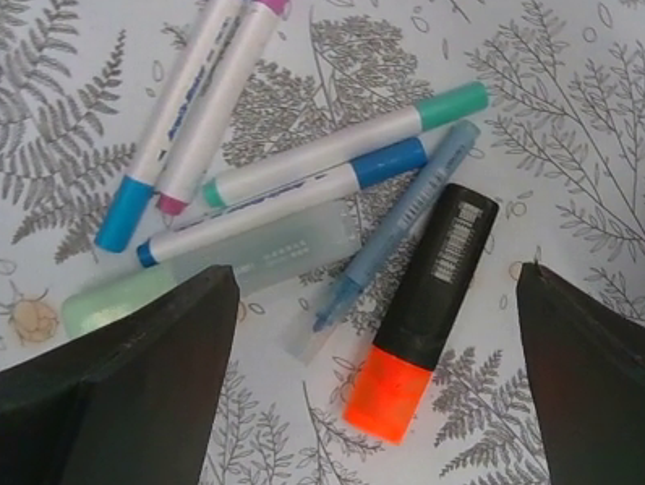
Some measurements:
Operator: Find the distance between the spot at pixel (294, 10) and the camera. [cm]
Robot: approx. 26.4 cm
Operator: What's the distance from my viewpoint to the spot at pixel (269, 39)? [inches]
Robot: approx. 10.4 in
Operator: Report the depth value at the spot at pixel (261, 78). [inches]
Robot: approx. 10.5 in
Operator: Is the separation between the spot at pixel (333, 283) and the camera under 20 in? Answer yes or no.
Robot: yes
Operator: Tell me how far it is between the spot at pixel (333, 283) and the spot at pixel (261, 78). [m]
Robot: approx. 0.090 m
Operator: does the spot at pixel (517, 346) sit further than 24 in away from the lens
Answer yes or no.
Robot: no
